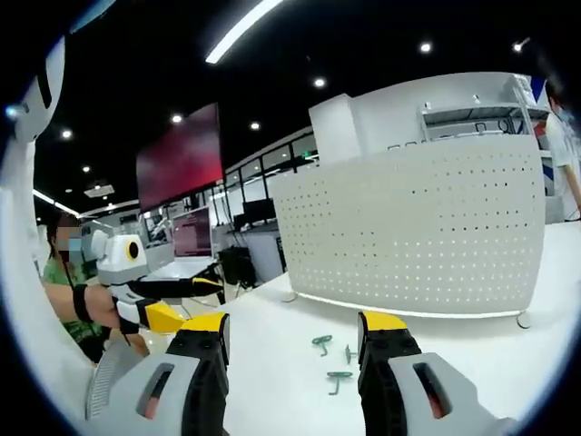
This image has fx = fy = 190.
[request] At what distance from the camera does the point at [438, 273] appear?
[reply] roughly 30.1 centimeters
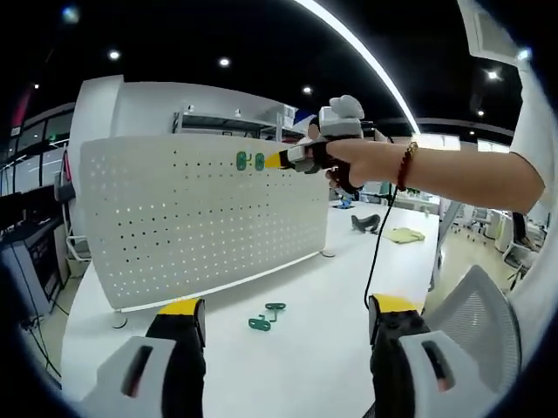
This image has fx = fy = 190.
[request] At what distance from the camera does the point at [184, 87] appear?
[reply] roughly 207.1 centimeters
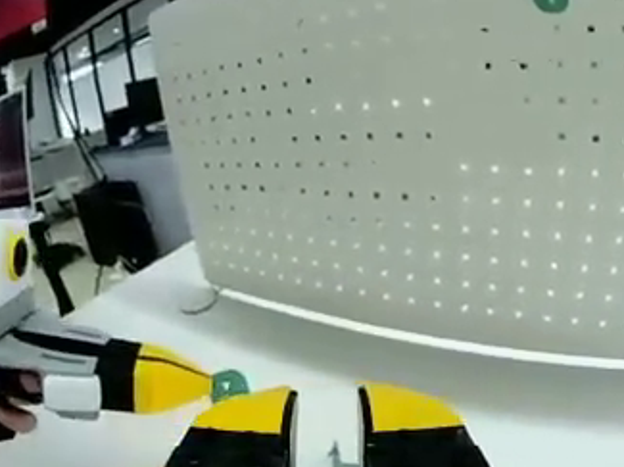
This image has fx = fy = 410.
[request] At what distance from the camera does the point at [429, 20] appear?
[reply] roughly 25.7 centimeters
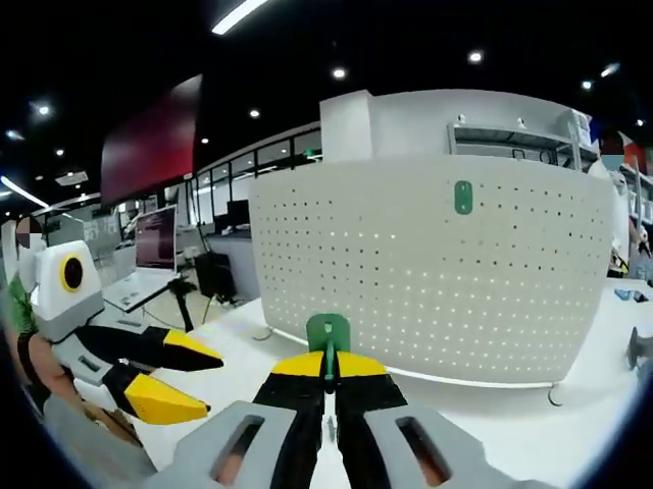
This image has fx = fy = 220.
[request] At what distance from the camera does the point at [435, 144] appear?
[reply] roughly 215.2 centimeters
